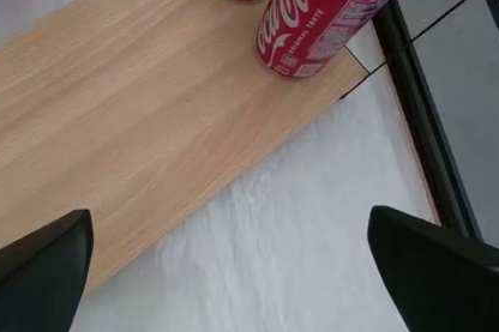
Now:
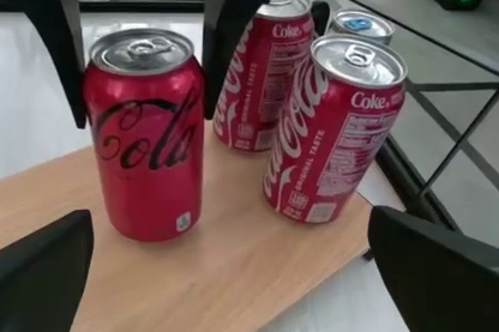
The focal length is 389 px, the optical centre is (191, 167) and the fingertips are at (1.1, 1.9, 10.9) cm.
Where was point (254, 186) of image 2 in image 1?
[248, 40]
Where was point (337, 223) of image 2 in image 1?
[318, 75]
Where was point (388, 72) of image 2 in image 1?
out of view
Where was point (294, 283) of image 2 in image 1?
[281, 129]
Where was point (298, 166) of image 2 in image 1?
[293, 34]
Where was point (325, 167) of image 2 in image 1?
[318, 38]
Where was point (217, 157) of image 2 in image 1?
[213, 6]
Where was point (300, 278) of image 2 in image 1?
[286, 124]
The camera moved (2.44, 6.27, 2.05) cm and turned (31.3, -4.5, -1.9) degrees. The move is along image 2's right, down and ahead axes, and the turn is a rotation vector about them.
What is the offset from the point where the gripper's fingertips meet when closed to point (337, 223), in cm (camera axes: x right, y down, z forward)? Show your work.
Same point in image 1: (318, 75)
Lens distortion: small
With the camera's turn undone = (318, 75) rotated by (-31.3, 4.5, 1.9) degrees = (357, 299)
Parallax in y = 299 - 223 = 76 px
Pixels from centre = 299 - 167 = 132 px
Depth = (focal length * move down - pixels from centre * move ahead) / parallax = (389 * 6.27 - 132 * 2.05) / 76 = (2439.03 - 270.6) / 76 = 2168.43 / 76 = 28.5 cm
Right of the camera = (x - centre x) * depth / focal length = (337 - 191) * 28.5 / 389 = 10.7 cm
Down from the camera = (y - centre y) * depth / focal length = (223 - 167) * 28.5 / 389 = 4.1 cm
From the fingertips = (right, down, depth) - fingertips = (10.7, 4.1, 28.5) - (1.1, 1.9, 10.9) = (9.6, 2.2, 17.6) cm
Between the fingers? no
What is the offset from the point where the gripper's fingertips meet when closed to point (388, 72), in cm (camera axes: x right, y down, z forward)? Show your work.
Same point in image 1: out of view, so can't triangulate
Depth by eye ≈ 21.8 cm
Right of the camera = (x - centre x) * depth / focal length = (388 - 191) * 21.8 / 389 = 11.0 cm
Down from the camera = (y - centre y) * depth / focal length = (72 - 167) * 21.8 / 389 = -5.3 cm
From the fingertips = (right, down, depth) - fingertips = (11.0, -5.3, 21.8) - (1.1, 1.9, 10.9) = (9.9, -7.2, 10.9) cm
Between the fingers? no
